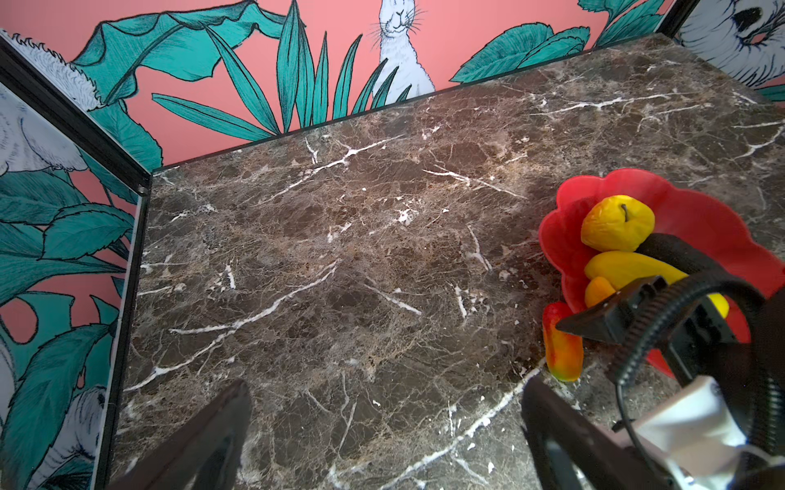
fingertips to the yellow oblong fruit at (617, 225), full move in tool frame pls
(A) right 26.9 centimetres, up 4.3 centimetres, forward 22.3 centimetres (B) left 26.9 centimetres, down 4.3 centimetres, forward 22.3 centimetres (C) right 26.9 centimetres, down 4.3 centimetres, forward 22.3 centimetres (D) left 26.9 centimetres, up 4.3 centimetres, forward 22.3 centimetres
C
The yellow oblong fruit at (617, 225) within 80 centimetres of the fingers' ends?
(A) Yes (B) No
A
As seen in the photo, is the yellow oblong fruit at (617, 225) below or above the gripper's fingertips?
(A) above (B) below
A
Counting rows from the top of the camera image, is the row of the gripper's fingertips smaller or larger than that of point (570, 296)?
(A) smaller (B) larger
B
